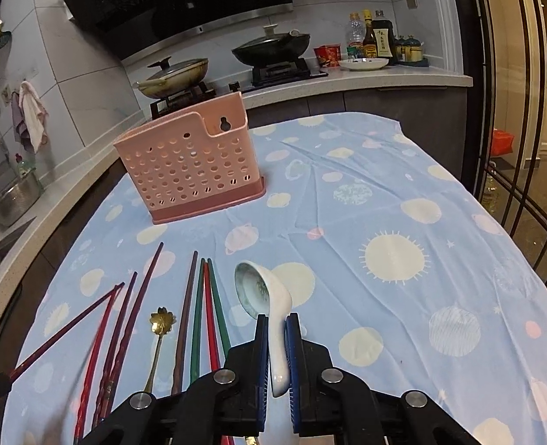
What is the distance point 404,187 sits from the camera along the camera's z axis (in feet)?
1.089

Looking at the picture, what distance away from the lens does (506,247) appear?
8.46 inches

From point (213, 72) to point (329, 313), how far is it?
4.528 ft

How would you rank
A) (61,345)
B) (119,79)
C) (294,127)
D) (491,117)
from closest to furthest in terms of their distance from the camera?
(61,345)
(294,127)
(491,117)
(119,79)

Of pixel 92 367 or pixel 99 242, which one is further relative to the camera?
pixel 99 242

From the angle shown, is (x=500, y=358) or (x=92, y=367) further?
(x=92, y=367)

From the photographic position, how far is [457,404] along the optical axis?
0.122 metres

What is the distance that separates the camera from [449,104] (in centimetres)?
79.1

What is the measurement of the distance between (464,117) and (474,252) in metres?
0.924

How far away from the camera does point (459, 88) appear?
74.6 cm

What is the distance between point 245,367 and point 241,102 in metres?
0.352

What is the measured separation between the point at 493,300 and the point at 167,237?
39.4cm

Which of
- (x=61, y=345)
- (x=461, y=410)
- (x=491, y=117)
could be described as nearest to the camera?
(x=461, y=410)

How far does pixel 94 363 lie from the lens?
0.215 meters

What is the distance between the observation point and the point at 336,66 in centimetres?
108.5

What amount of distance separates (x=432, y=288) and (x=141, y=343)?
281 mm

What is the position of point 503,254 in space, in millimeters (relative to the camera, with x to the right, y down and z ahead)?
(244, 24, 210)

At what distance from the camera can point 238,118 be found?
36.6 cm

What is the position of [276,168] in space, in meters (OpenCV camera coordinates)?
(0.004, -0.090, 0.448)

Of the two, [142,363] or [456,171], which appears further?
[456,171]

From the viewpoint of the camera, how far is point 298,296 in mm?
236

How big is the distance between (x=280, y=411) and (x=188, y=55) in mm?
1488

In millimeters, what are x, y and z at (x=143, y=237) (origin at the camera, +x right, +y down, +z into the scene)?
(-196, 19, 378)
